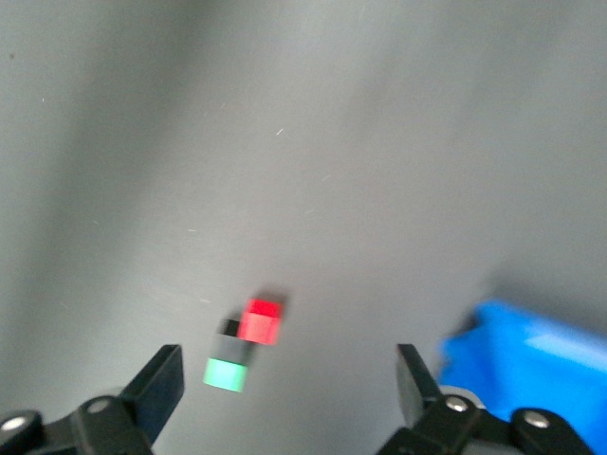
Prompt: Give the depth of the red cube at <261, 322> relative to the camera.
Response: 40.2 cm

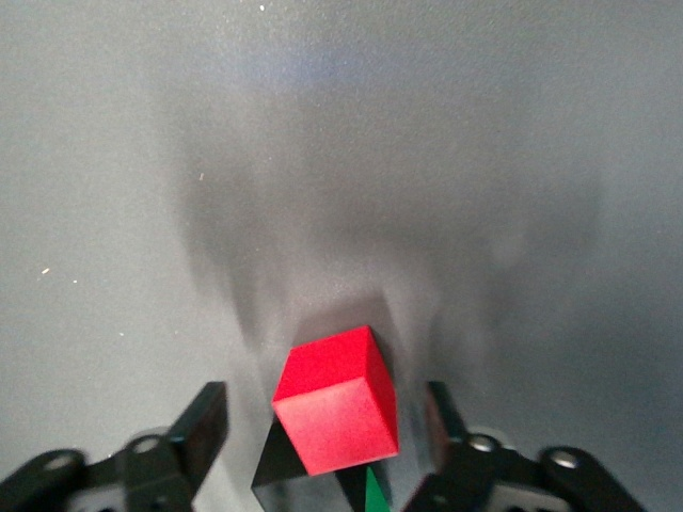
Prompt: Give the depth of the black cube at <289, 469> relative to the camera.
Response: 15.4 cm

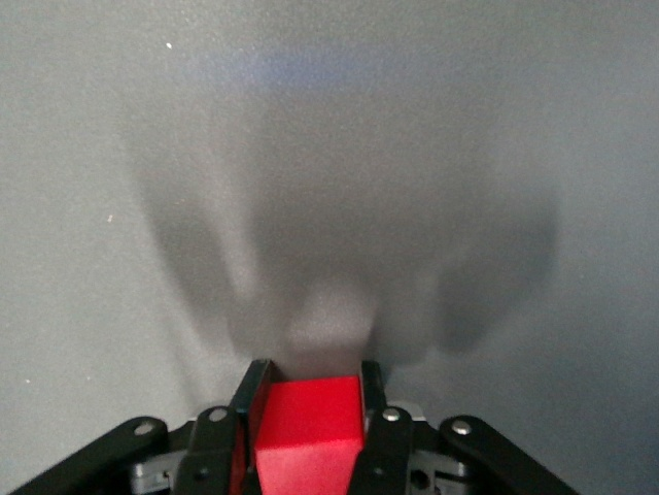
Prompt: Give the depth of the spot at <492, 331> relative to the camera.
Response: 15.0 cm

